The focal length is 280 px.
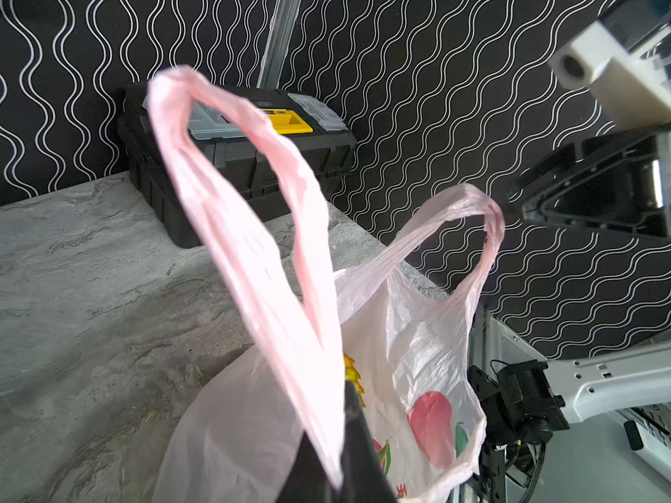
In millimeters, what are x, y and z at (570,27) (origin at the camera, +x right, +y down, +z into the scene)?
(377, -337, 430)

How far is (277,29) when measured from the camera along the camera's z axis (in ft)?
2.087

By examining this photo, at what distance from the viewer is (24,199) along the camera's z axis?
0.429 metres

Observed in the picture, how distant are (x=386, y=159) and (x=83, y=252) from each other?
58.8 centimetres

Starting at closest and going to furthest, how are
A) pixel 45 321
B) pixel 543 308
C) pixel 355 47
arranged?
pixel 45 321 → pixel 355 47 → pixel 543 308

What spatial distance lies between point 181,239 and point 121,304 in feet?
0.381

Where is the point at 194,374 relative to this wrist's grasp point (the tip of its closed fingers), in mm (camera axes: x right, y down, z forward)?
(-179, 98, 266)

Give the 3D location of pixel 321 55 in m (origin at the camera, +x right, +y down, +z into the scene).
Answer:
(-0.031, -0.431, 0.643)

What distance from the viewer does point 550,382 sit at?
392mm

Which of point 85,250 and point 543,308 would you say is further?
point 543,308

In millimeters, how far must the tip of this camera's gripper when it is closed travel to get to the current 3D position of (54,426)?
352

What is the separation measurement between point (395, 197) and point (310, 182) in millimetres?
650

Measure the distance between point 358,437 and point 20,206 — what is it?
0.564 meters

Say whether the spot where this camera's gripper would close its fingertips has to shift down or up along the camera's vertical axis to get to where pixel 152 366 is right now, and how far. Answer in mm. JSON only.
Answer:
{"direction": "down", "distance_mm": 84}

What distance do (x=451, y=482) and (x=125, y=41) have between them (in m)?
0.670

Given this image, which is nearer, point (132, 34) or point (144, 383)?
point (144, 383)

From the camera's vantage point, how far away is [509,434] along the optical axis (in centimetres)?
43.6

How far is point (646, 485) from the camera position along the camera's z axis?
0.580 meters

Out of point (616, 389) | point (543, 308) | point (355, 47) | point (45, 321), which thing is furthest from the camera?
point (543, 308)

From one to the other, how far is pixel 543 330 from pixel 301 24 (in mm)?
889

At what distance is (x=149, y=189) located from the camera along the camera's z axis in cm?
46.0

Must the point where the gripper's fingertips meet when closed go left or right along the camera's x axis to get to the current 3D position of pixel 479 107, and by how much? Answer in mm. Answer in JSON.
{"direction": "right", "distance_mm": 282}

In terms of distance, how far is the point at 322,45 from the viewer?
0.632 metres

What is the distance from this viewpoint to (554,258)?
59.4 cm

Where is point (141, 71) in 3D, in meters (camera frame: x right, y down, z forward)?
(-0.323, -0.281, 0.460)

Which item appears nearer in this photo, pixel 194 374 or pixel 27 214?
pixel 194 374

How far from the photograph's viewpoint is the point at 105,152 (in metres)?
0.492
